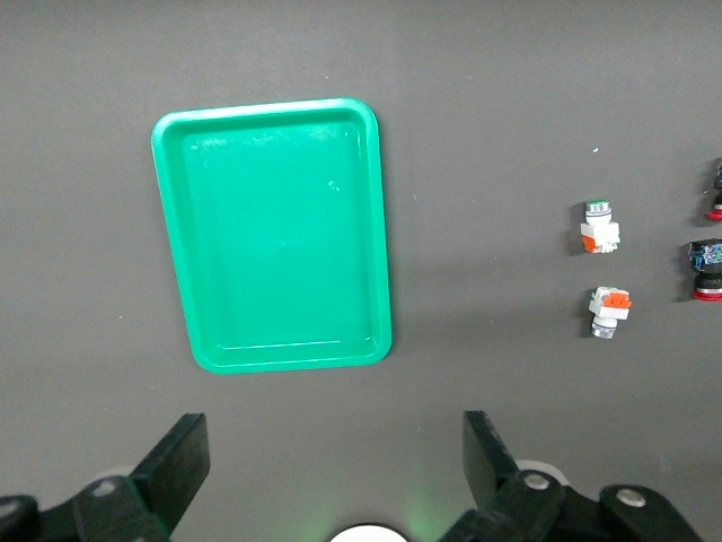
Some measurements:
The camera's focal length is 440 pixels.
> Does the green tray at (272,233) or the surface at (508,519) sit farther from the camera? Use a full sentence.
When the green tray at (272,233) and the surface at (508,519) are compared by camera distance, the farther is the green tray at (272,233).
